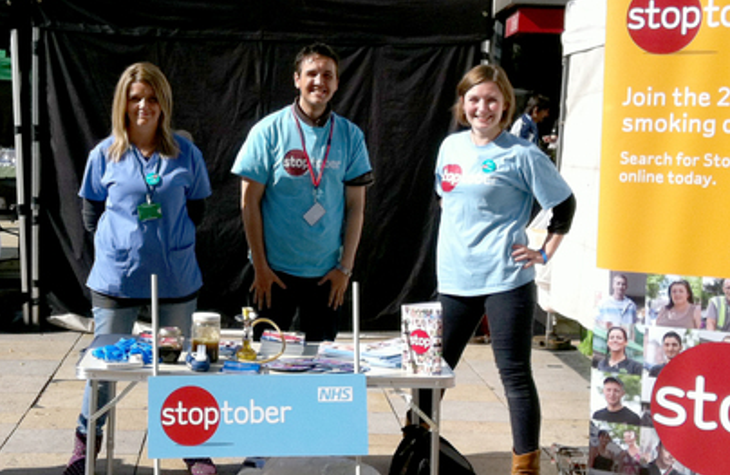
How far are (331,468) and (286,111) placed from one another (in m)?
1.48

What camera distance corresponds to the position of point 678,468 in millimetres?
3733

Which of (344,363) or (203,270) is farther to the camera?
(203,270)

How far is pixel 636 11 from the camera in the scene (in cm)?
370

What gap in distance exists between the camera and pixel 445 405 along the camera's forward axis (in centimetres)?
601

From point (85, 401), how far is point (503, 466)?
6.33 feet

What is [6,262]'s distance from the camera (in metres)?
10.1

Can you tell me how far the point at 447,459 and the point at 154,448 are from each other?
3.37 feet

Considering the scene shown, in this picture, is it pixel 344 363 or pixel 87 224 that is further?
pixel 87 224

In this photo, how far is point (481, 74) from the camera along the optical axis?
4137mm

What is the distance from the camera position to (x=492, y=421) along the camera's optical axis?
572 cm

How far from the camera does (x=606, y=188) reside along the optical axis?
3.82 meters

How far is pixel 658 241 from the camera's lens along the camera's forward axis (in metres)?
3.74

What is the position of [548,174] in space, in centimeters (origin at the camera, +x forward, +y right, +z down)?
(418, 70, -24)

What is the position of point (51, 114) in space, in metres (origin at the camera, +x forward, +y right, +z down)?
(7.23, -2.15, -0.85)

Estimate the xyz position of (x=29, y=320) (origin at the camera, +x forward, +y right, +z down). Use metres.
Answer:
(7.49, -2.38, 0.59)

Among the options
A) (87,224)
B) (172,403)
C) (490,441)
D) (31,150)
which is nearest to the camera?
(172,403)

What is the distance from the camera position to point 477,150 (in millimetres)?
4192

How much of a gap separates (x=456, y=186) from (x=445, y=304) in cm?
47

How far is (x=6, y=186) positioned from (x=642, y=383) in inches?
252

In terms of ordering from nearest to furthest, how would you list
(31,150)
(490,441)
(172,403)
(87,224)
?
(172,403)
(87,224)
(490,441)
(31,150)

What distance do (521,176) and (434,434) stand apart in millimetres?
1116

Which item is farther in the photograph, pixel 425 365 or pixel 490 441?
pixel 490 441
